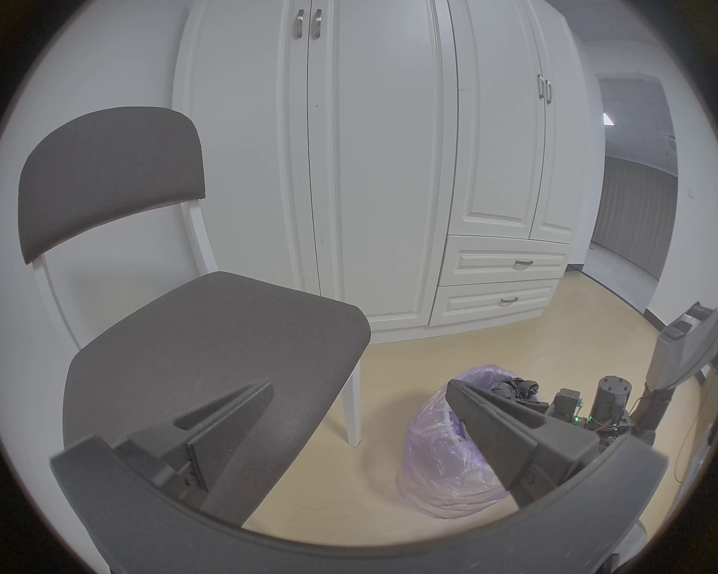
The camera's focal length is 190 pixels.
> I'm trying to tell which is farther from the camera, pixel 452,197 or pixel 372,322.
pixel 372,322
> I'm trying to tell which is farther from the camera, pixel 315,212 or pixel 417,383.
pixel 417,383
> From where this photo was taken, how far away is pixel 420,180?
about 0.473 metres
